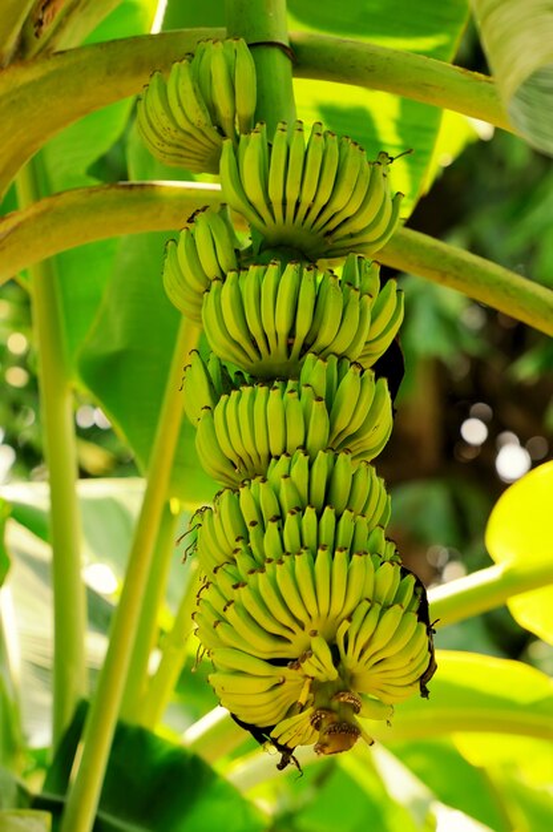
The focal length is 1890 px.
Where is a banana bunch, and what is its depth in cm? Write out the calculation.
Pixel: (287, 412)
Edge pixels: (239, 40), (330, 752)
Size in pixels = √((330 − 239)² + (752 − 40)²) = 718 px
Physical size ≈ 80.0 cm
Distance = focal length × physical size / size in pixels = 1890 × 80.0 / 718 = 210.6 cm
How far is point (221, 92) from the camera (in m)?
2.276
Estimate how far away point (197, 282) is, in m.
2.256
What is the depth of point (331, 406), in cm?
209.8
